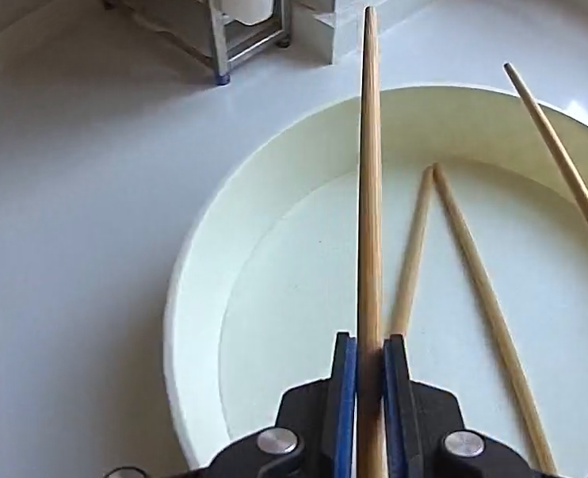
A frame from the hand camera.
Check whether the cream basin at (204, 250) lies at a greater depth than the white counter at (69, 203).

nope

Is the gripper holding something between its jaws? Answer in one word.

Yes

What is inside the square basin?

The basin is round; it has wooden sticks in it.

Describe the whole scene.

A black gripper with blue-edged jaws holds a tapered wooden stick, like a chopstick, over a pale round basin. More wooden sticks lie in or lean on the basin, which sits on a light, smooth surface. Part of a metal frame and a white object can be seen at the top.

